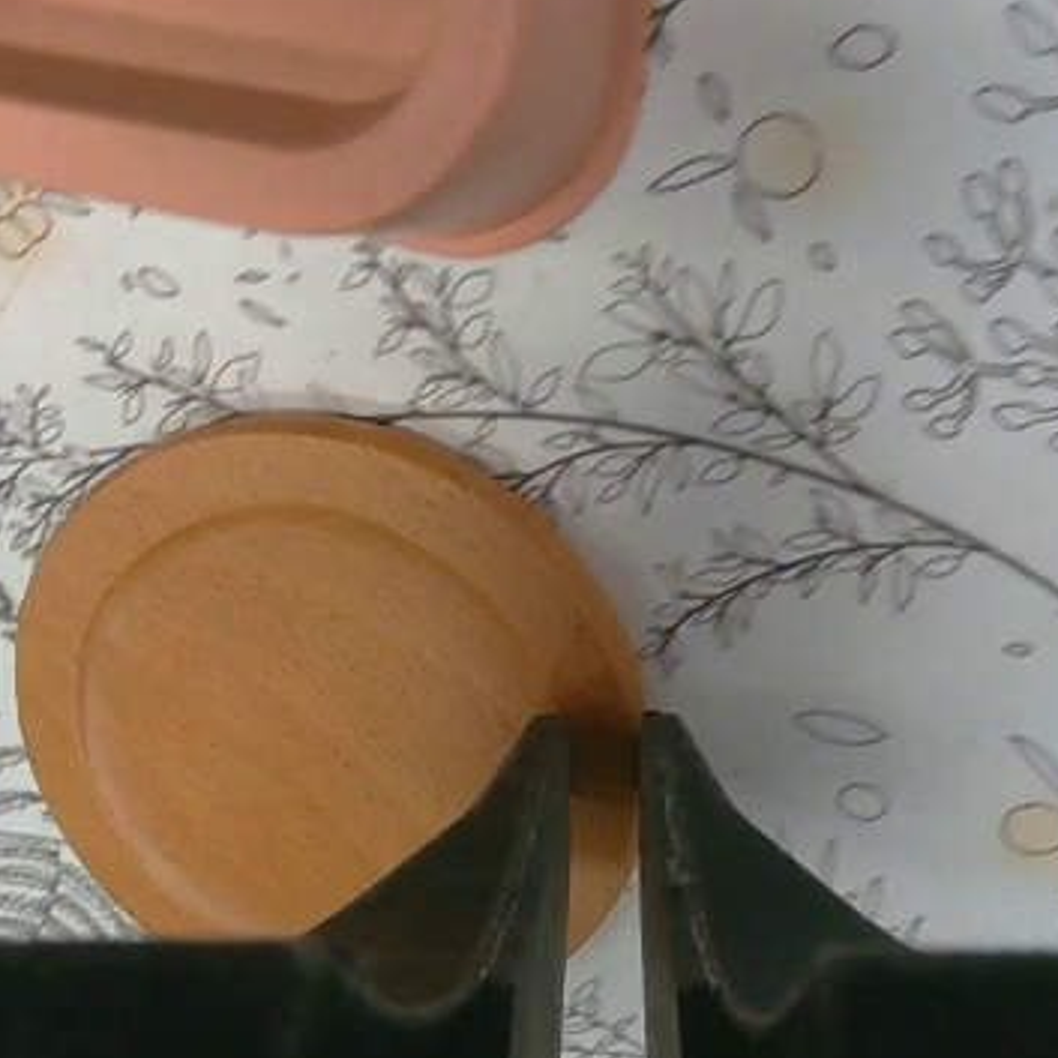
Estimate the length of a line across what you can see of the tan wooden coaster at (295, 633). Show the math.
Real size ≈ 8.6 cm
Edge pixels: (18, 670), (638, 686)
Size in the image = √((638 - 18)² + (686 - 670)²) = 620 px
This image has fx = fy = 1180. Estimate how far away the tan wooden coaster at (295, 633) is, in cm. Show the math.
Distance from the camera = focal length · real size / size in the image = 1180 · 8.6 / 620 = 16.4 cm
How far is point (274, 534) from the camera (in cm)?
14.8
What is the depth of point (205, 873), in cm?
16.8
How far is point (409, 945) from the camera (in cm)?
7.7
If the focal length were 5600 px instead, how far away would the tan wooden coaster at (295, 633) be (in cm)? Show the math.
Distance from the camera = focal length · real size / size in the image = 5600 · 8.6 / 620 = 77.7 cm
